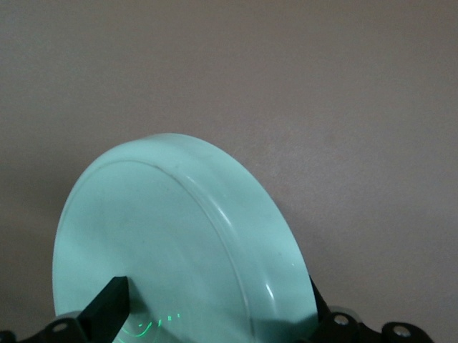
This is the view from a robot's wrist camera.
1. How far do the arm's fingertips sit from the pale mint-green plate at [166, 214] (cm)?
7.0
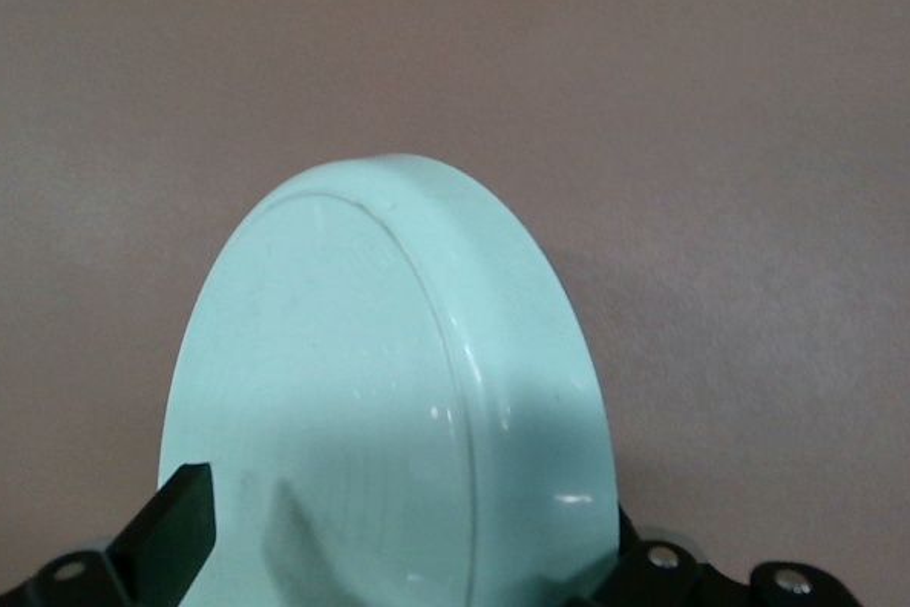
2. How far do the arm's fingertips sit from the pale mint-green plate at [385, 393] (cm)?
6.0
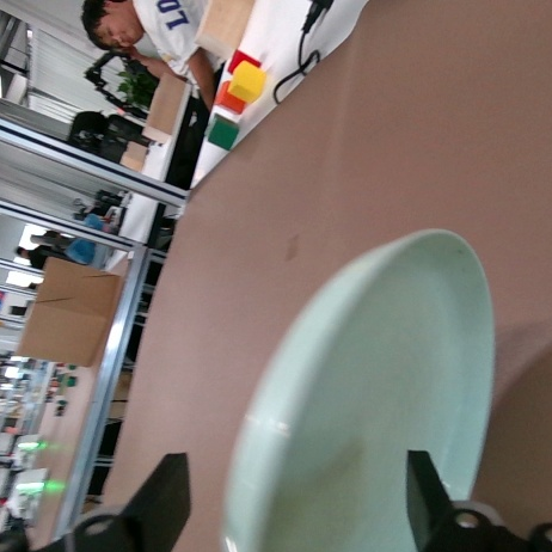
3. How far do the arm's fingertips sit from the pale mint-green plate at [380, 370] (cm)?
4.9
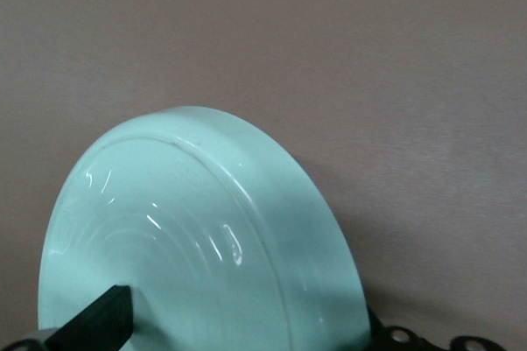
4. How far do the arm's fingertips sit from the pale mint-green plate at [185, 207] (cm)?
6.5
